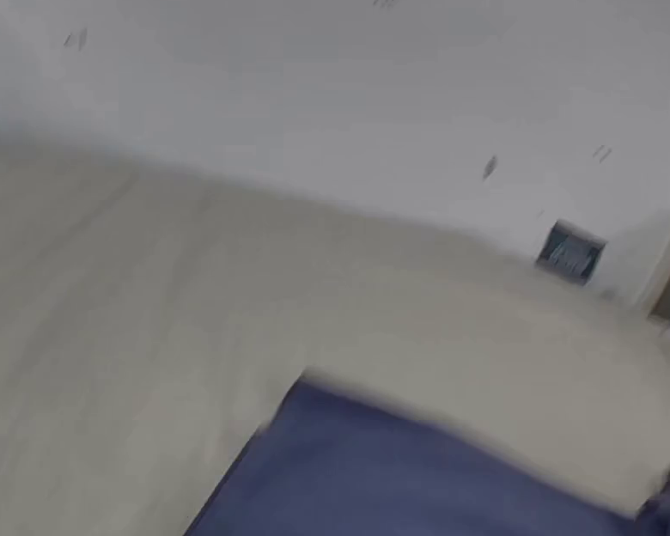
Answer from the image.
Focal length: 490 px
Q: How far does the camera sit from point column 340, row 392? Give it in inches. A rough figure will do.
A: 18 inches
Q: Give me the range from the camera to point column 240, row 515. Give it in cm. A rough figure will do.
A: 30 centimetres
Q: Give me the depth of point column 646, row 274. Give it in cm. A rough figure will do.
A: 130 centimetres
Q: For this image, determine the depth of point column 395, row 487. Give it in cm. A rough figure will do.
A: 38 centimetres
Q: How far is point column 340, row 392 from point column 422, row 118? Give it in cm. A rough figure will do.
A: 83 centimetres
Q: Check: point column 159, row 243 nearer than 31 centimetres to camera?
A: Nope
